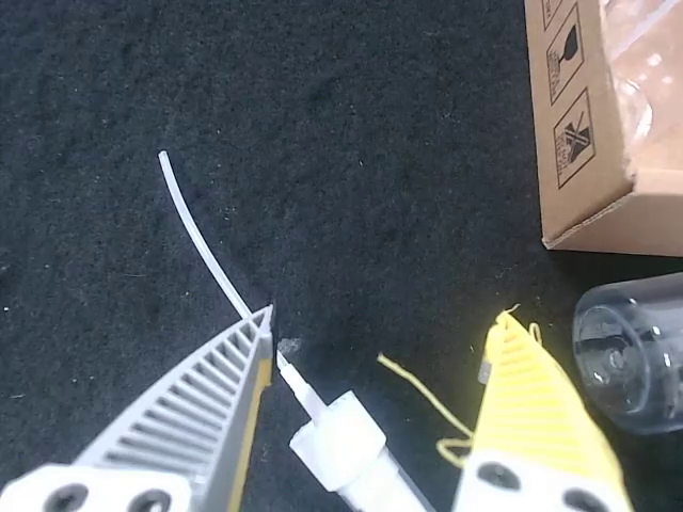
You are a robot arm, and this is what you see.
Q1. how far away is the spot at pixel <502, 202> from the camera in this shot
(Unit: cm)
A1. 17.6cm.

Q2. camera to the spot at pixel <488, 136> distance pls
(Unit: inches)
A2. 7.3in.

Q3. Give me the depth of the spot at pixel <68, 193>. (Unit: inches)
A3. 6.9in.

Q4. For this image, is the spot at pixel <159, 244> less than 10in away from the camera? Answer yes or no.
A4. Yes.

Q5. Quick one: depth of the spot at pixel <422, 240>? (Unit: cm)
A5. 17.1cm.

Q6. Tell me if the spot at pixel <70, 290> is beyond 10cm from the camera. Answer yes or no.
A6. Yes.

